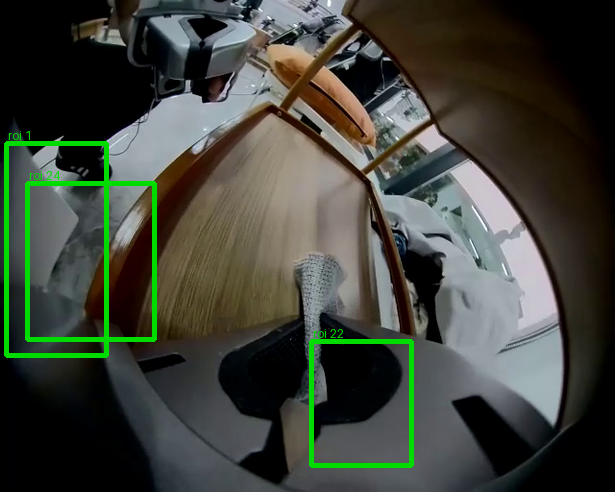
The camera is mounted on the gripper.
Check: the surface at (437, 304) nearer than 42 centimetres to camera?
yep
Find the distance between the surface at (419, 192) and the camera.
76.8 centimetres
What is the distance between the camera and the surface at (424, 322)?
26.5 centimetres
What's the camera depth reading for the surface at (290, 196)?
15.4 centimetres
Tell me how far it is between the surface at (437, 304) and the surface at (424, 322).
6.2 centimetres
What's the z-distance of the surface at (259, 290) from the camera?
9.4 centimetres
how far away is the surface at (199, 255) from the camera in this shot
7.4 centimetres
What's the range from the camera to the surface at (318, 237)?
16.1 centimetres
